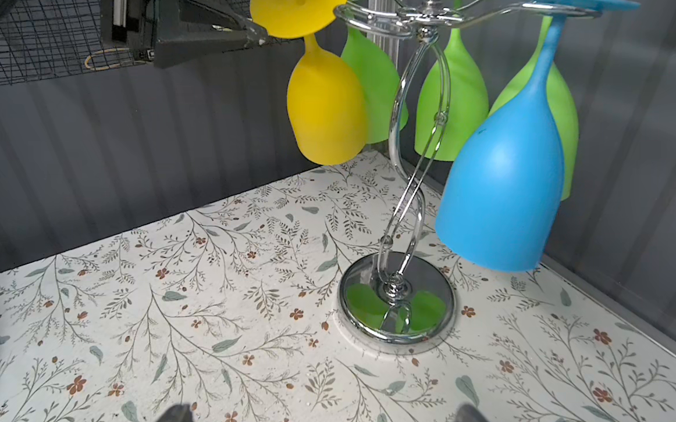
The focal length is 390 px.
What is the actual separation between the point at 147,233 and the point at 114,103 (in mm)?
191

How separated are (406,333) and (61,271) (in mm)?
486

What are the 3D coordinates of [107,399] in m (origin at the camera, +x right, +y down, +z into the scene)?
(-0.243, 0.185, 0.405)

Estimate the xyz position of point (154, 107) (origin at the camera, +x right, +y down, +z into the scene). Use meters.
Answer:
(-0.290, -0.153, 0.599)

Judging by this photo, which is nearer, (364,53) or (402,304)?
(364,53)

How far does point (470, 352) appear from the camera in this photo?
1.483ft

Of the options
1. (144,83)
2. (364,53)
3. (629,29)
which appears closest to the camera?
(364,53)

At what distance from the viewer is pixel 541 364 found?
1.445ft

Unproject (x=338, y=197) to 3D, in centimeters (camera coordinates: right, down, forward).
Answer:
(-0.2, -2.2, 68.9)

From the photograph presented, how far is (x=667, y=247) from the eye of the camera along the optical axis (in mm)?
467

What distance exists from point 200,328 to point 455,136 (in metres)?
0.37

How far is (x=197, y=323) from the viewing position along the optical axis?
0.48 m

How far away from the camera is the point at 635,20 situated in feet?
1.39

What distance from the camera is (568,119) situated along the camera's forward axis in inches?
13.11

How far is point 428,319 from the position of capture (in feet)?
1.52

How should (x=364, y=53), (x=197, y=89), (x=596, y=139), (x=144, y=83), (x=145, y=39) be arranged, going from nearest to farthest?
(x=145, y=39) → (x=364, y=53) → (x=596, y=139) → (x=144, y=83) → (x=197, y=89)

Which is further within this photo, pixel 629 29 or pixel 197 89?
pixel 197 89

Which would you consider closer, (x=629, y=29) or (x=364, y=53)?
(x=364, y=53)

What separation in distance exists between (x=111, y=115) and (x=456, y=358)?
0.57m

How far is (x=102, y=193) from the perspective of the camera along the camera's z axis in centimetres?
61.9

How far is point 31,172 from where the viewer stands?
1.813 feet

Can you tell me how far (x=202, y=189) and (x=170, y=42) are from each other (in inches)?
20.11

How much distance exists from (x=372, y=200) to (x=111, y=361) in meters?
0.43
